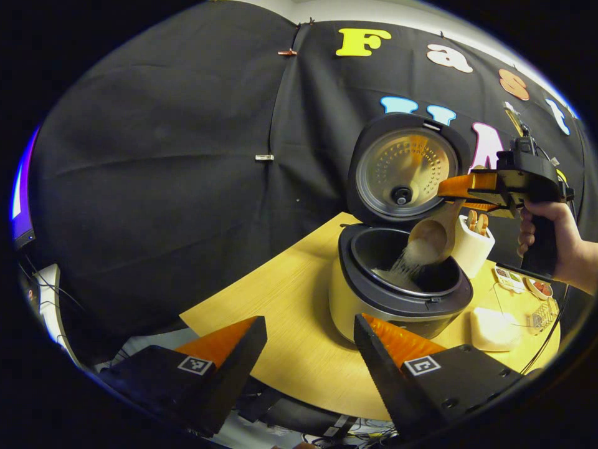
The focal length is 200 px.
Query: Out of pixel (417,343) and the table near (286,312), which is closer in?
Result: Out of pixel (417,343) and the table near (286,312), closest to the camera is pixel (417,343).
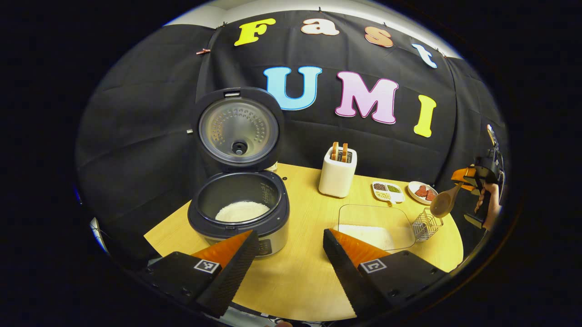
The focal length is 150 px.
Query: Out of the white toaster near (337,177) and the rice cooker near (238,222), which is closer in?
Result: Out of the white toaster near (337,177) and the rice cooker near (238,222), closest to the camera is the rice cooker.
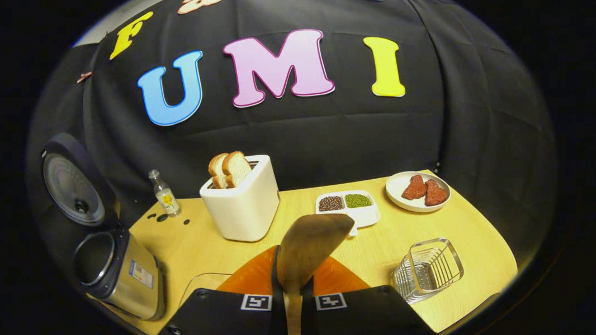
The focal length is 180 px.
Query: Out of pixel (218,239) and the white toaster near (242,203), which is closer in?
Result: Out of pixel (218,239) and the white toaster near (242,203), closest to the camera is the white toaster near (242,203).
